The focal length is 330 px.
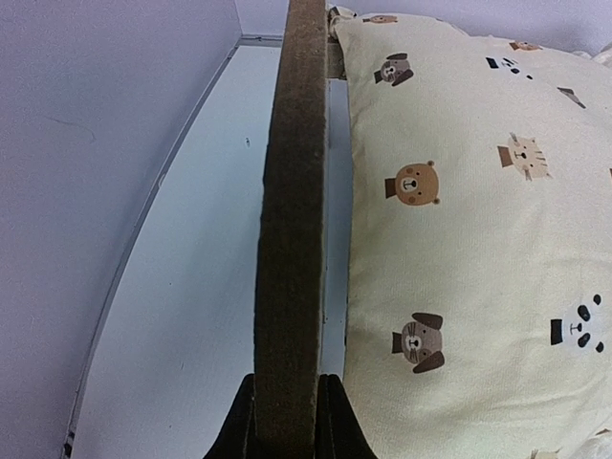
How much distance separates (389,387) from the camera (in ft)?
0.446

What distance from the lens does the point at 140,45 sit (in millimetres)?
308

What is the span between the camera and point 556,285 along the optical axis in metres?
0.122

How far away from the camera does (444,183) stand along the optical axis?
157 millimetres

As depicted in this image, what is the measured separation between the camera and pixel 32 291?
23.7 cm

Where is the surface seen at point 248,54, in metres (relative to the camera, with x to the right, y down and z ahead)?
(-0.079, -0.275, 0.477)

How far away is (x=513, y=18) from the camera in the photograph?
337 mm

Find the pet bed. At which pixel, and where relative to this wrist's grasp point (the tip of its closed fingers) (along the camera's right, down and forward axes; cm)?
(290, 239), offset (-0.1, -5.0, -2.4)

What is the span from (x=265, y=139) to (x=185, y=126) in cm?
12.2

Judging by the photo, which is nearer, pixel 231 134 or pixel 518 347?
pixel 518 347

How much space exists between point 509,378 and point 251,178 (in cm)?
32.7

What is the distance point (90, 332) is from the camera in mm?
319

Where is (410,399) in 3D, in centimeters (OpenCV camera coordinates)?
(5.3, 8.1, 13.0)

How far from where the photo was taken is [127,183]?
0.354 metres

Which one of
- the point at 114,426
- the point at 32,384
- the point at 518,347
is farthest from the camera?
the point at 114,426

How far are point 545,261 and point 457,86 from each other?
116 mm

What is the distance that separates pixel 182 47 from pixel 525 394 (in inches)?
19.60

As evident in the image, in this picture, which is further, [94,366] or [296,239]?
[94,366]
